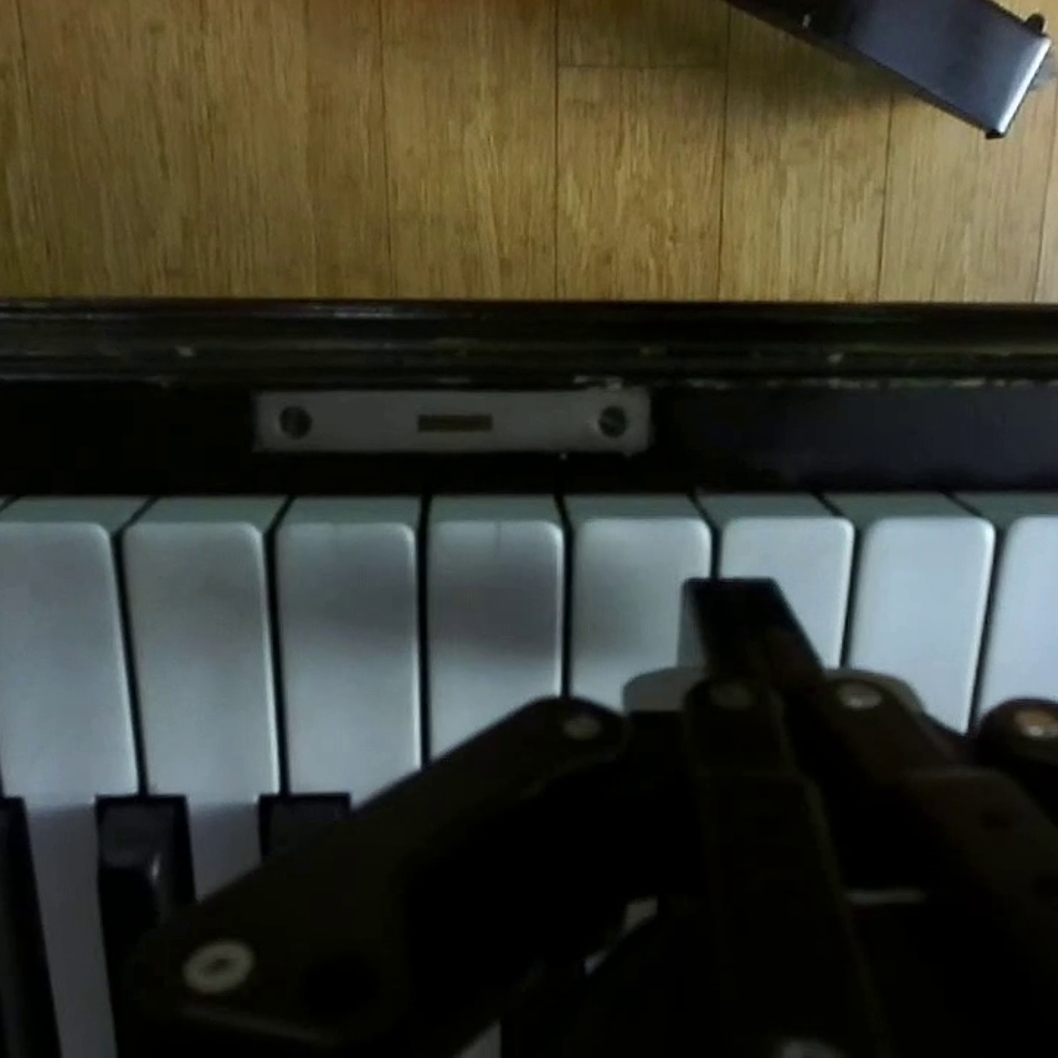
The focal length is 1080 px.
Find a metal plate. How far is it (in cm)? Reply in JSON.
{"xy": [454, 422], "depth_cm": 18.6}
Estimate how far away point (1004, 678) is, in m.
0.184
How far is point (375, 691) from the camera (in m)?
0.178
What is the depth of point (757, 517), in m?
0.174
